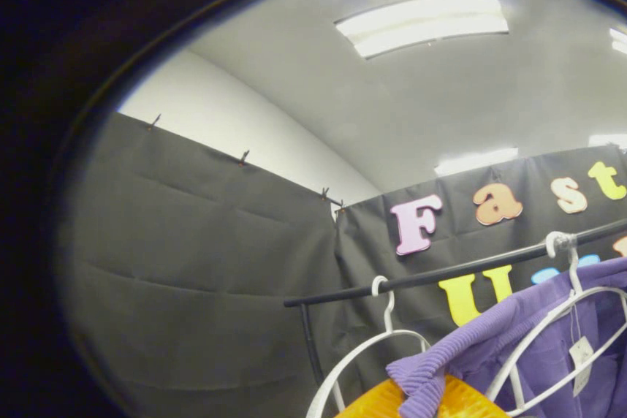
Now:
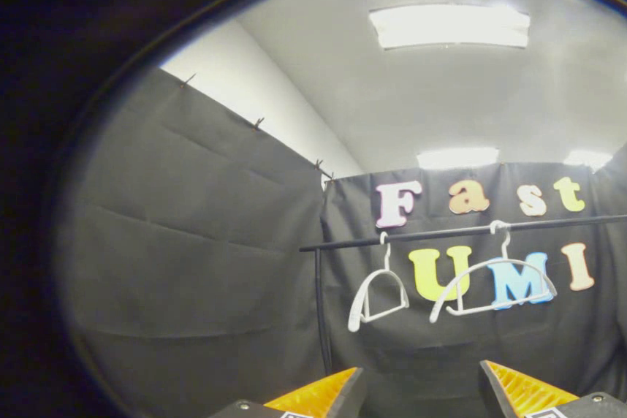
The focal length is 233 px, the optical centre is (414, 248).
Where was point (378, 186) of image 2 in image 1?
[393, 207]
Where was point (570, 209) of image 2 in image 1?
[612, 197]
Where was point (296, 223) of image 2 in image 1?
[306, 263]
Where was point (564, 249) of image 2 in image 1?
[616, 245]
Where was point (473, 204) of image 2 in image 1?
[504, 211]
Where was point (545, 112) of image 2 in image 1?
[552, 98]
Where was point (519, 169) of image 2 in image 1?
[546, 162]
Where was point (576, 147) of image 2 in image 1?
[593, 130]
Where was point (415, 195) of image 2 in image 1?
[435, 211]
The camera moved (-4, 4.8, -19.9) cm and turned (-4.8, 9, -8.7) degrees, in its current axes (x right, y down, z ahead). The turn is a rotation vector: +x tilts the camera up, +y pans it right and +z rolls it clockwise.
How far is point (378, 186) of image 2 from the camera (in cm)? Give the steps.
Match in image 1: (393, 207)
Lens distortion: too large to triangulate
Depth by eye: about 144.4 cm
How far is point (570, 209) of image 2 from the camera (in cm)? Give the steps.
Match in image 1: (612, 197)
Lens distortion: too large to triangulate
Depth by eye: about 120.7 cm
